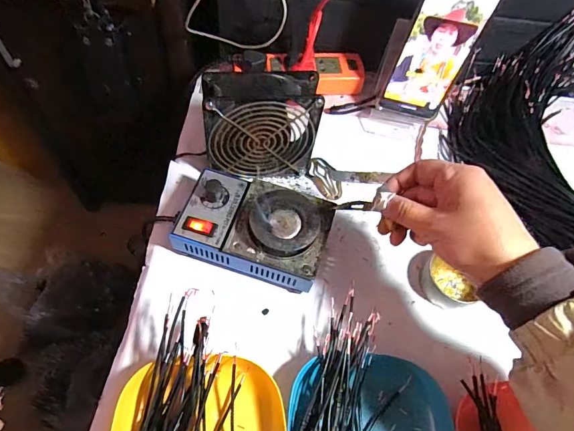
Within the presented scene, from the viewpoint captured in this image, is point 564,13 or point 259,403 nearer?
point 259,403

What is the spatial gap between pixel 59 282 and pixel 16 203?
0.433 metres

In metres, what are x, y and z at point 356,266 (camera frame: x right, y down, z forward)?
(0.075, 0.058, 0.428)

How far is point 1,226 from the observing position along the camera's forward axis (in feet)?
3.214

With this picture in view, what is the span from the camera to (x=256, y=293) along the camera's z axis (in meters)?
0.395

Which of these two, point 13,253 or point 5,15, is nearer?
point 5,15

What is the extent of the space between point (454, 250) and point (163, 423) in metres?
0.267

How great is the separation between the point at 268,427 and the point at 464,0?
1.502ft

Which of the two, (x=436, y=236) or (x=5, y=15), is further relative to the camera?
(x=5, y=15)

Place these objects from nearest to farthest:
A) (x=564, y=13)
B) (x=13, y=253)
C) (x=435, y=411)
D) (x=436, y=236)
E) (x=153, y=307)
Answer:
(x=436, y=236), (x=435, y=411), (x=153, y=307), (x=564, y=13), (x=13, y=253)

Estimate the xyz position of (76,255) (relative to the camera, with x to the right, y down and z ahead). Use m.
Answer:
(-0.434, 0.083, 0.759)

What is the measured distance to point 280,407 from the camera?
0.314m

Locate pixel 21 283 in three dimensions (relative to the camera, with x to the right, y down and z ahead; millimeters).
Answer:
(-463, 119, 630)

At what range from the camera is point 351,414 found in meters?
0.330

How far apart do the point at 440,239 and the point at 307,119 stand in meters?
0.185

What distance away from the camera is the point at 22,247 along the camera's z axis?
96.5cm

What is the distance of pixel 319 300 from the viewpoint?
15.66 inches

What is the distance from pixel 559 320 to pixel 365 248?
0.214 m

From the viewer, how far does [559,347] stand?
24.0cm

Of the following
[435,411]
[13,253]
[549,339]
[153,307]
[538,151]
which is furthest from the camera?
[13,253]

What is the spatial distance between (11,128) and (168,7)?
0.674 m

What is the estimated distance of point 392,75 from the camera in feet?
1.630

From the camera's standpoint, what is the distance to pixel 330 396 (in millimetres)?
321
